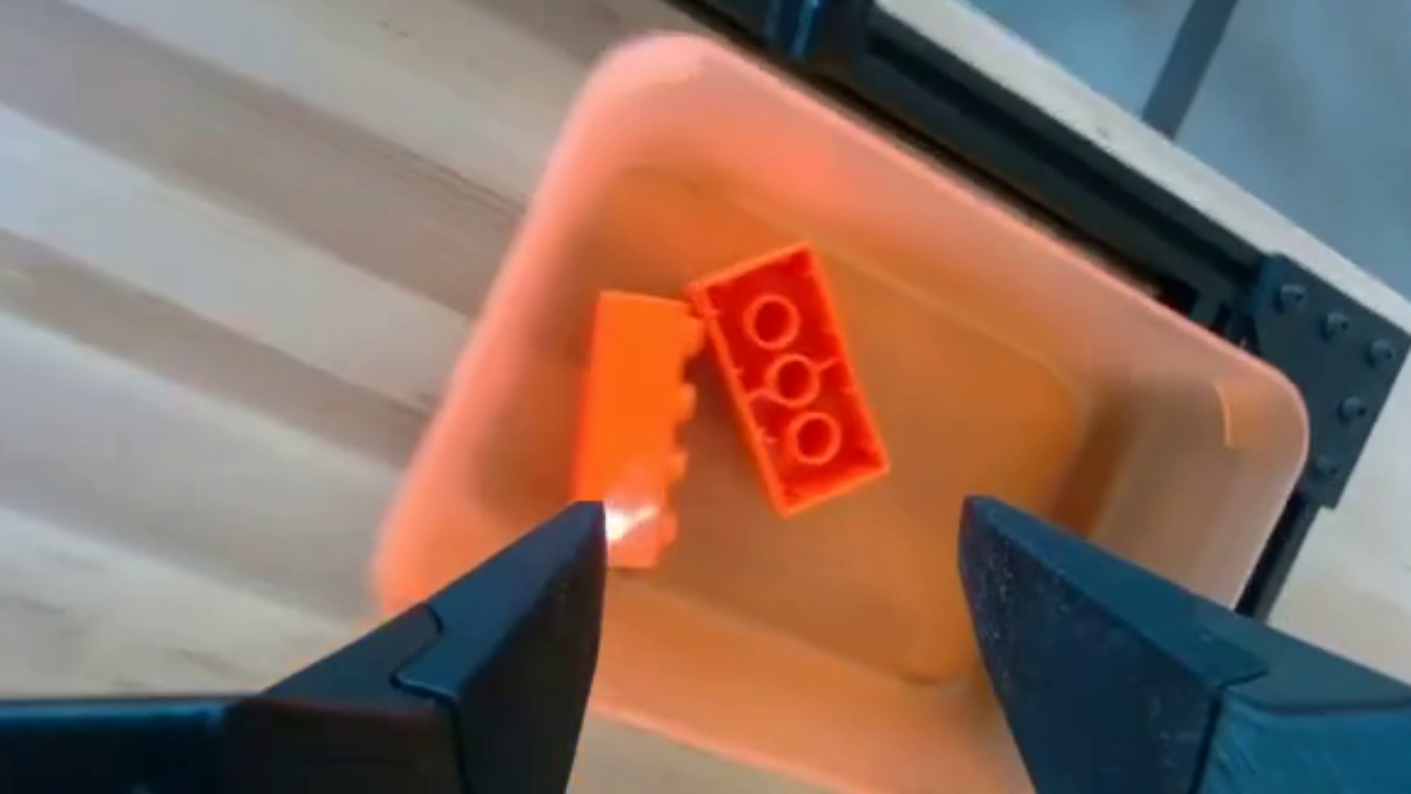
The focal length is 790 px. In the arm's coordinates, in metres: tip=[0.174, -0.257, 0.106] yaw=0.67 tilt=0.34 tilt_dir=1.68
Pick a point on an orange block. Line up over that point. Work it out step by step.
Orange block: pixel (638, 397)
Going straight down, the gripper lands at: (691, 442)
Gap right in the image ≈ -0.013 m
Gap up in the image ≈ 0.012 m
Image right, in the arm's axes = (cos(yaw), sin(yaw)) = (cos(0.67), sin(0.67)) = (0.784, 0.621)
Image up, in the arm's axes = (-sin(yaw), cos(yaw)) = (-0.621, 0.784)
Move = gap right * image right + gap up * image up = -0.013 * (0.784, 0.621) + 0.012 * (-0.621, 0.784) = (-0.018, 0.001) m
Target = tip + move = (0.174, -0.257) + (-0.018, 0.001) = (0.156, -0.256) m
Distance to move = sqrt((-0.018)^2 + 0.001^2) = 0.018 m
Lined up before moving (within 0.02 m)? 0.018 < 0.02, so yes
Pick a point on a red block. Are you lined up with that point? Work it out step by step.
Red block: pixel (762, 304)
Going straight down, the gripper lands at: (691, 442)
Gap right in the image ≈ 0.019 m
Gap up in the image ≈ 0.035 m
Image right, in the arm's axes = (cos(yaw), sin(yaw)) = (cos(0.67), sin(0.67)) = (0.784, 0.621)
Image up, in the arm's axes = (-sin(yaw), cos(yaw)) = (-0.621, 0.784)
Move = gap right * image right + gap up * image up = 0.019 * (0.784, 0.621) + 0.035 * (-0.621, 0.784) = (-0.007, 0.039) m
Target = tip + move = (0.174, -0.257) + (-0.007, 0.039) = (0.167, -0.218) m
Distance to move = sqrt((-0.007)^2 + 0.039^2) = 0.040 m
Lined up (within 0.02 m)? 0.040 >= 0.02, so no
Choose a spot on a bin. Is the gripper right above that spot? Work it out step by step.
Bin: pixel (1060, 401)
Going straight down, the gripper lands at: (691, 442)
Gap right in the image ≈ 0.122 m
Gap up in the image ≈ 0.006 m
Image right, in the arm's axes = (cos(yaw), sin(yaw)) = (cos(0.67), sin(0.67)) = (0.784, 0.621)
Image up, in the arm's axes = (-sin(yaw), cos(yaw)) = (-0.621, 0.784)
Move = gap right * image right + gap up * image up = 0.122 * (0.784, 0.621) + 0.006 * (-0.621, 0.784) = (0.092, 0.080) m
Target = tip + move = (0.174, -0.257) + (0.092, 0.080) = (0.266, -0.177) m
Distance to move = sqrt(0.092^2 + 0.080^2) = 0.122 m
Lined up (within 0.02 m)? 0.122 >= 0.02, so no
